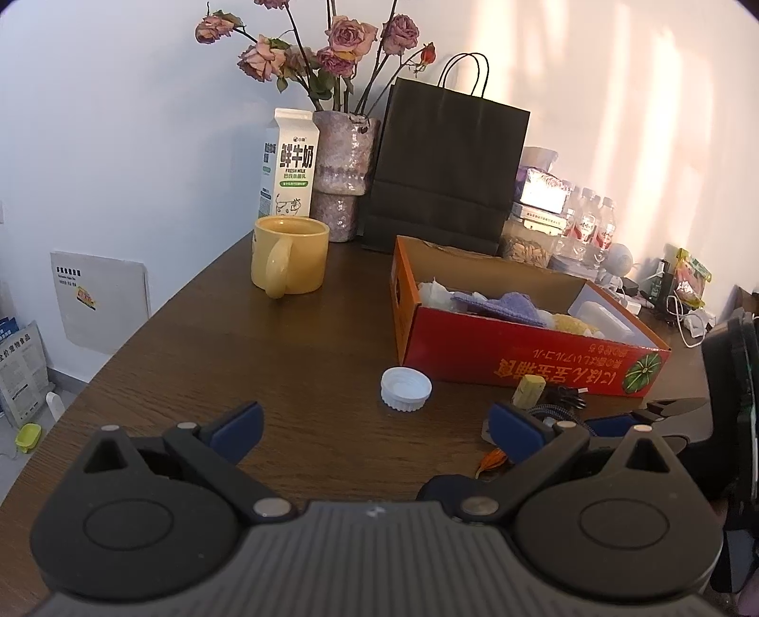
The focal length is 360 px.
- Pick true or false: the yellow mug is to the right of the white cap seen at (404,388).
A: true
B: false
- B
- Holding which one near the lens would let the robot see less of the scene, the white cap seen at (404,388) or the yellow mug?
A: the yellow mug
B: the white cap
- A
- If an opening were sized for the yellow mug but the white cap seen at (404,388) needed to pass through, would it be too narrow or too wide?
A: too wide
B: too narrow
- A
- One person says the yellow mug is left of the white cap seen at (404,388) in the camera view; another says right. Which word did the mistaken person use: left or right?
A: right
B: left
- A
